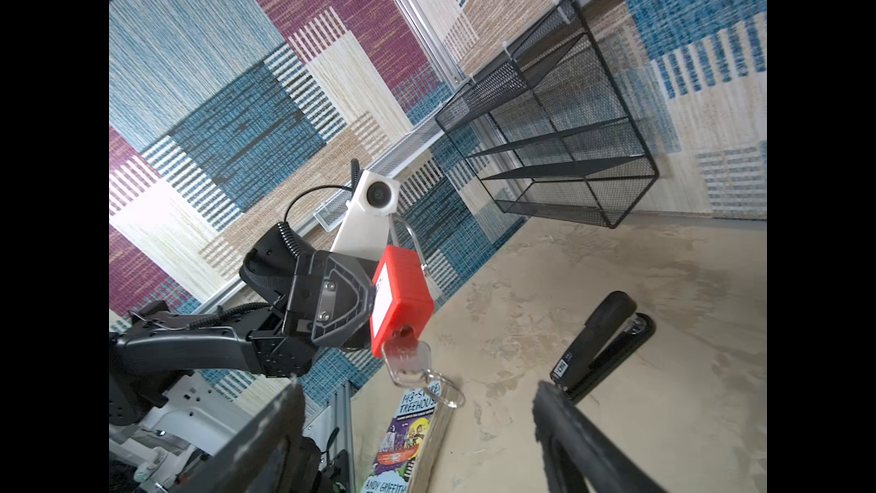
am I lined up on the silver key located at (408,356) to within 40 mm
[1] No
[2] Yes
2

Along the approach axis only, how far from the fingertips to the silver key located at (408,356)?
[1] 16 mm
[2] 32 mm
2

